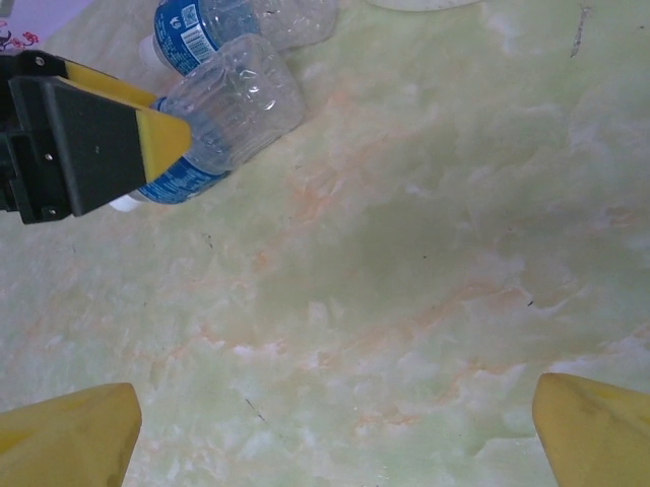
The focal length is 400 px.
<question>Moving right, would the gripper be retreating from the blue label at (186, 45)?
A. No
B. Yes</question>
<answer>B.</answer>
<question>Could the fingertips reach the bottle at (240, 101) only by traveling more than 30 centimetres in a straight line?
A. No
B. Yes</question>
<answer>A.</answer>
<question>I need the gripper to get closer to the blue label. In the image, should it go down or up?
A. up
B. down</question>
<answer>A.</answer>
